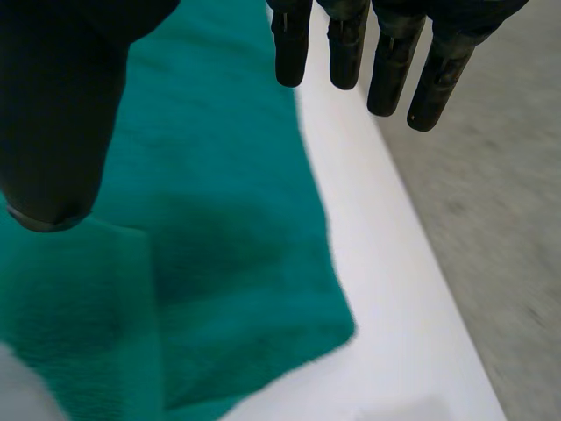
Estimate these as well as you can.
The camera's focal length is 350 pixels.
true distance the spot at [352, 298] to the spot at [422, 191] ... 14 in
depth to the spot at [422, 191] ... 26 in
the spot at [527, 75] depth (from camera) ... 22 in
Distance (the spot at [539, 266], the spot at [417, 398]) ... 12 in
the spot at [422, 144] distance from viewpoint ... 26 in
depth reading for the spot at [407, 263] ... 22 in
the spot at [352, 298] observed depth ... 16 in
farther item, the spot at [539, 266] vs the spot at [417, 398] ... the spot at [539, 266]
